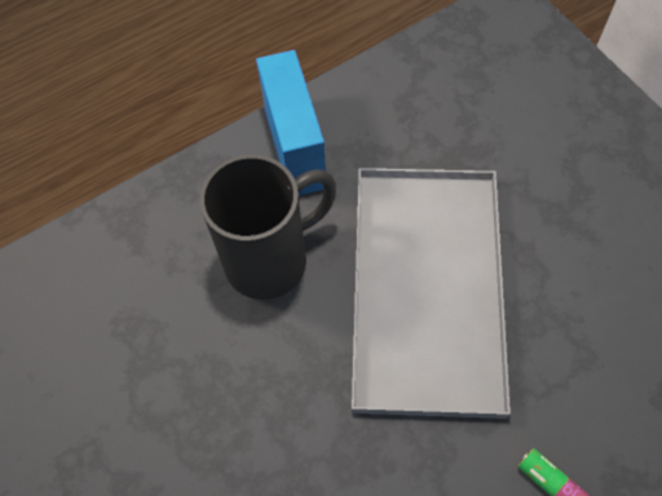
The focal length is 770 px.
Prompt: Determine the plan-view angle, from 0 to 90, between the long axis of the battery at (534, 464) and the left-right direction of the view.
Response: ~43 deg.

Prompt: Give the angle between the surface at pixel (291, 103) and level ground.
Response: ~0 deg.

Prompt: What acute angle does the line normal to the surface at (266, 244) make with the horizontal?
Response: ~0 deg.

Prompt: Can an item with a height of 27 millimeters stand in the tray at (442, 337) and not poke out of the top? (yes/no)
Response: No.

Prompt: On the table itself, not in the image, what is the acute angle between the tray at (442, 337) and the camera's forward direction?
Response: ~5 deg.

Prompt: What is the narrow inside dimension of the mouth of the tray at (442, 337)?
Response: ~115 millimeters.

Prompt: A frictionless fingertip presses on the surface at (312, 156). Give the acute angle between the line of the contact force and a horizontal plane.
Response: ~0 deg.

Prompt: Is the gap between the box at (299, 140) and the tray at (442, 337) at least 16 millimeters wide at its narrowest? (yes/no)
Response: Yes.

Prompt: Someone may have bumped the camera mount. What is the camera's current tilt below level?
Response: ~64 deg.

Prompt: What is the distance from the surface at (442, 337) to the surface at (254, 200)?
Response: ~187 millimeters.

